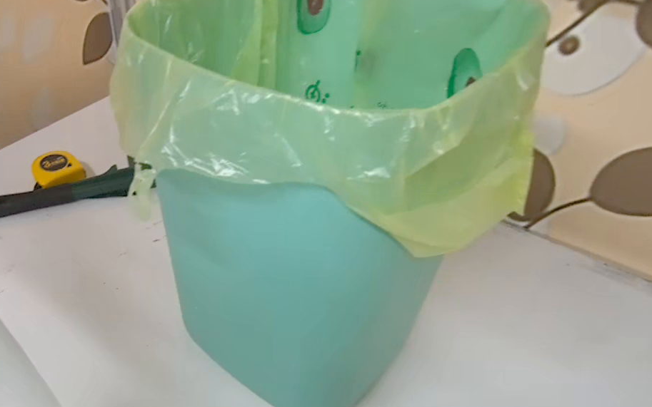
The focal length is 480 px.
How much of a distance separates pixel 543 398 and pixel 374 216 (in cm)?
29.7

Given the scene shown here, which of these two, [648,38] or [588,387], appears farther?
[648,38]

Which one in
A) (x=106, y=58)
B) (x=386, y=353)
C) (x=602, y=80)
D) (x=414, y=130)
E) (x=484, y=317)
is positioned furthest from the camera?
(x=106, y=58)

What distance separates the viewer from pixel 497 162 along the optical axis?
0.27 metres

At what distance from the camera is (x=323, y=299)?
287 mm

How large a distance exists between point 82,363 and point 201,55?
268mm

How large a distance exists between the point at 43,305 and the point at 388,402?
1.124 ft

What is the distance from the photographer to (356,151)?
215mm

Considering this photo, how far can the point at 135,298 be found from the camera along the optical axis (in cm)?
45.5

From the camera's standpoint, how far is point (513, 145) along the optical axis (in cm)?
27.2

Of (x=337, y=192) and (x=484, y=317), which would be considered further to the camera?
(x=484, y=317)

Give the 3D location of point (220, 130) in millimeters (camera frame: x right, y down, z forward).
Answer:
(-52, -32, 233)

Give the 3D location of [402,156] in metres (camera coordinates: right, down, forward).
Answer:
(0.029, -0.017, 0.218)

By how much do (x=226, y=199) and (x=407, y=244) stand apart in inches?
3.89

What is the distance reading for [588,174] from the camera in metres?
0.59

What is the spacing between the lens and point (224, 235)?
0.29 metres

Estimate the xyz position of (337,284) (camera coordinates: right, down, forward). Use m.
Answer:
(0.005, 0.045, 0.281)

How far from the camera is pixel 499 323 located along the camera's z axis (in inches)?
19.52

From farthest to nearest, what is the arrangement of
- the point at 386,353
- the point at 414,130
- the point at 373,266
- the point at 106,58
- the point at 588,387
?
the point at 106,58 → the point at 588,387 → the point at 386,353 → the point at 373,266 → the point at 414,130

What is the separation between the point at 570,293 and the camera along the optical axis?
1.772ft

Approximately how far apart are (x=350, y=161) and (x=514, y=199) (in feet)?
0.39

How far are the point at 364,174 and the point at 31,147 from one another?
24.80 inches

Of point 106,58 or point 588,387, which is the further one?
point 106,58
